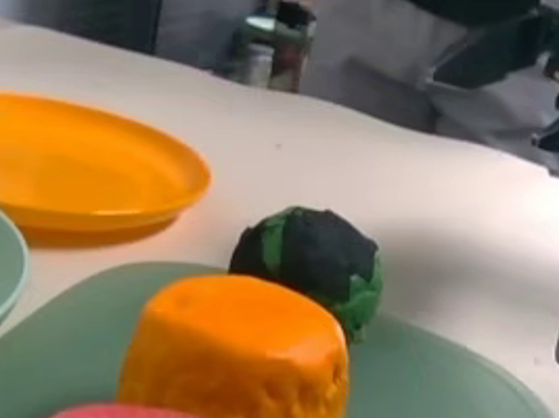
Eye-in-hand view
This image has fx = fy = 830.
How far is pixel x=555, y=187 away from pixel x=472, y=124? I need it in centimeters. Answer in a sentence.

The straight-line distance between pixel x=555, y=187 and pixel x=472, y=124 is 16.3 centimeters.

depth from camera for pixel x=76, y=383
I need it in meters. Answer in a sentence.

From the viewpoint of this photo, pixel x=76, y=383 is 0.280 meters away.

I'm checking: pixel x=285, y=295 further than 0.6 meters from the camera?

no

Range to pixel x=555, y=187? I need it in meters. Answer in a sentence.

Measured from the camera, pixel x=555, y=187 is 0.772 meters away.

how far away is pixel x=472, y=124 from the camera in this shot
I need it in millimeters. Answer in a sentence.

The distance from the camera to pixel x=472, y=124 is 912 millimeters.

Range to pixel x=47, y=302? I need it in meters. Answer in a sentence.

Measured from the camera, pixel x=47, y=302 is 0.334 meters away.

